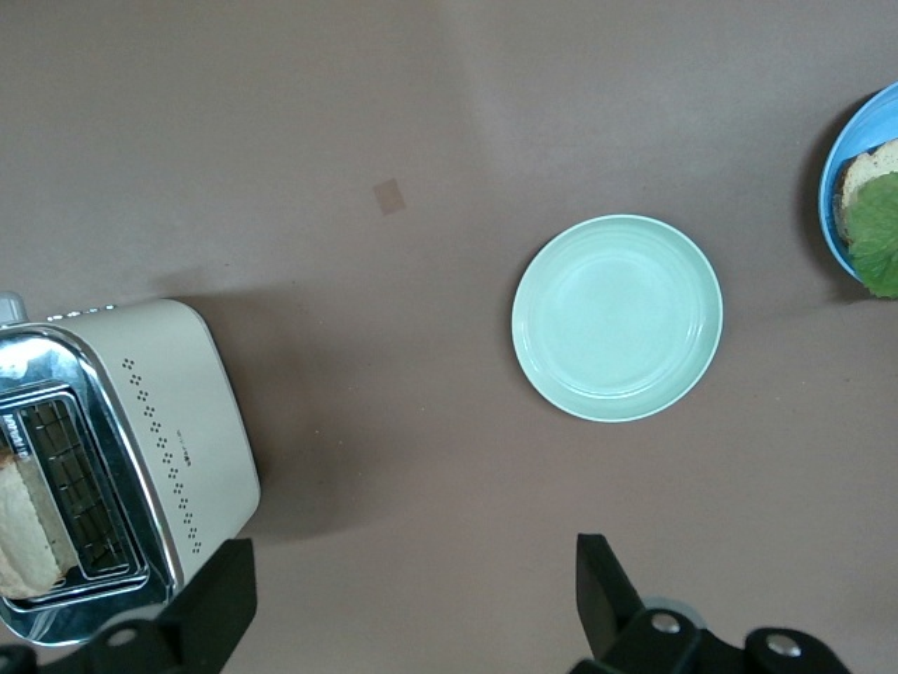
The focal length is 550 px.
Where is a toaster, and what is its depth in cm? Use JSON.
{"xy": [119, 413], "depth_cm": 38.8}
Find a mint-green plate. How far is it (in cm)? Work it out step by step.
Location: (619, 302)
Edges: (512, 318), (721, 318)
Span in pixels = 721 − 512 = 209 px
Real span ≈ 19.9 cm
Distance = focal length × real span / span in pixels = 550 × 19.9 / 209 = 52.4 cm
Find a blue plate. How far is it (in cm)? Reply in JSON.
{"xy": [872, 127], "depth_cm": 48.7}
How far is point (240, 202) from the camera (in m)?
0.527
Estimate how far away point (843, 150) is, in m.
0.493
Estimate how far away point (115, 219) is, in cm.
53.5
